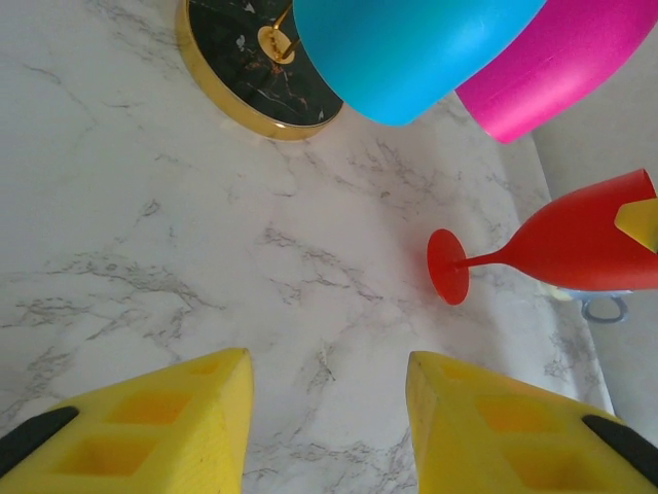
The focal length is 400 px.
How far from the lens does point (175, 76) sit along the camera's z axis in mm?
291

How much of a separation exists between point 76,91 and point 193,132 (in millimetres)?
74

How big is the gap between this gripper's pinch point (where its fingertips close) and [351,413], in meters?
0.230

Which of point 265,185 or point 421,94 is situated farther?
point 265,185

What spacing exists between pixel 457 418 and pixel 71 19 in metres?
0.317

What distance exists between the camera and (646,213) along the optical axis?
24.3cm

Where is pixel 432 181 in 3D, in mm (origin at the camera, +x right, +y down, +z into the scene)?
(120, -73, 460)

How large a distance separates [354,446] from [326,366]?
6.2cm

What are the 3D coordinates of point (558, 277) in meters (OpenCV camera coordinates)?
(0.178, 0.025, 0.307)

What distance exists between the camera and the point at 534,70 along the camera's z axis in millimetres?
211

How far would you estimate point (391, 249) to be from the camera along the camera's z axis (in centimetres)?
38.4

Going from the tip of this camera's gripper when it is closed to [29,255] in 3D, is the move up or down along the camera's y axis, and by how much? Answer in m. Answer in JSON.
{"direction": "up", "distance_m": 0.024}

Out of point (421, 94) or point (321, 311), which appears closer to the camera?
point (421, 94)

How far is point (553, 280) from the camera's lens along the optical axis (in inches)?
12.29

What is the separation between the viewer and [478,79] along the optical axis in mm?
225

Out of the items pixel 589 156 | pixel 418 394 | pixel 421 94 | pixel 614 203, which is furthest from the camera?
pixel 589 156

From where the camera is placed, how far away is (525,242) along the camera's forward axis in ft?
1.043

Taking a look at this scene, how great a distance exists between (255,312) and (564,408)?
0.231 metres

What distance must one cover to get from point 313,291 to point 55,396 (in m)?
0.174

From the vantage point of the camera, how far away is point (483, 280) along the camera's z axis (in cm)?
47.0

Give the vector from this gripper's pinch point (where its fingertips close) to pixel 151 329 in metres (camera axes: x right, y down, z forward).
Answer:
(-0.104, 0.020, 0.139)

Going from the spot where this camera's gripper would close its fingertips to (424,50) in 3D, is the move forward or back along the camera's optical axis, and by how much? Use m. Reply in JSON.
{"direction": "forward", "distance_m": 0.056}

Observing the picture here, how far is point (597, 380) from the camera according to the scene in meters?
0.588

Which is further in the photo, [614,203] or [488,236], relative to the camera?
[488,236]

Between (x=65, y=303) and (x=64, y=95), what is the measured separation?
126 millimetres

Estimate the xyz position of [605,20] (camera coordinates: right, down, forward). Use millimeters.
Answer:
(134, -109, 193)

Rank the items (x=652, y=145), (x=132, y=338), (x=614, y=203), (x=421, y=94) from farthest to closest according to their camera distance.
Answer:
1. (x=652, y=145)
2. (x=614, y=203)
3. (x=132, y=338)
4. (x=421, y=94)
